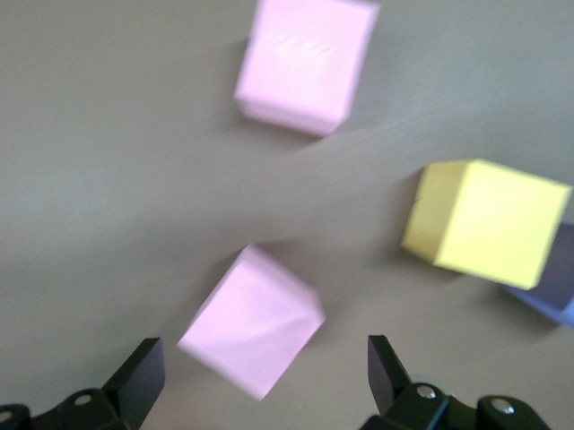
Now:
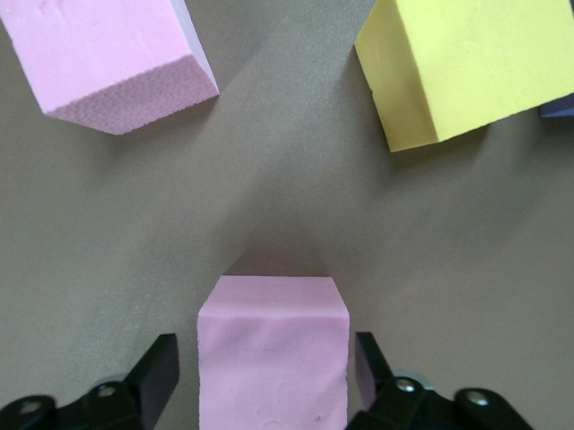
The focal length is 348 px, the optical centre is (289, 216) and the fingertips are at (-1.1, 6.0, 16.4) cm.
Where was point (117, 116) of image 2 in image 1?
[261, 113]
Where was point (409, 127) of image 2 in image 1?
[422, 241]
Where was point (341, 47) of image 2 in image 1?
[417, 161]
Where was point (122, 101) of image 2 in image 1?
[277, 110]
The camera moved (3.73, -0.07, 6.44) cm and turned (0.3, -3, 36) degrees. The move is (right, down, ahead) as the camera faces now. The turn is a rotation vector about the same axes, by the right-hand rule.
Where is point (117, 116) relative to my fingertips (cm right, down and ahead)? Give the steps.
In image 1: (261, 113)
Lens distortion: small
Without the rotation = (261, 113) rotated by (-0.3, 3, -36) degrees = (224, 146)
Parallax in x = 224 - 117 = 107 px
Pixels from centre = 224 - 289 = -65 px
Depth = (focal length · move right - pixels from centre · move ahead) / parallax = (348 · 3.73 - (-65) · 6.44) / 107 = (1298.04 - (-418.6)) / 107 = 1716.64 / 107 = 16.0 cm
Right of the camera = (x - centre x) · depth / focal length = (117 - 289) · 16.0 / 348 = -7.9 cm
Down from the camera = (y - centre y) · depth / focal length = (116 - 216) · 16.0 / 348 = -4.6 cm
Offset = (right, down, depth) - fingertips = (-7.9, -4.6, 16.0) - (-1.1, 6.0, 16.4) = (-6.8, -10.6, -0.4) cm
Would the fingertips close on that exact spot? no
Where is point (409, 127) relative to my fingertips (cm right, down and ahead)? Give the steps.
In image 1: (422, 241)
Lens distortion: small
Without the rotation = (422, 241) rotated by (-0.3, 3, -36) degrees = (432, 153)
Parallax in y = 153 - 127 = 26 px
Pixels from centre = 153 - 216 = -63 px
Depth = (focal length · move down - pixels from centre · move ahead) / parallax = (348 · (-0.07) - (-63) · 6.44) / 26 = (-24.36 - (-405.72)) / 26 = 381.36 / 26 = 14.7 cm
Right of the camera = (x - centre x) · depth / focal length = (409 - 289) · 14.7 / 348 = 5.1 cm
Down from the camera = (y - centre y) · depth / focal length = (127 - 216) · 14.7 / 348 = -3.8 cm
Offset = (right, down, depth) - fingertips = (5.1, -3.8, 14.7) - (-1.1, 6.0, 16.4) = (6.2, -9.8, -1.7) cm
Would the fingertips close on that exact spot? no
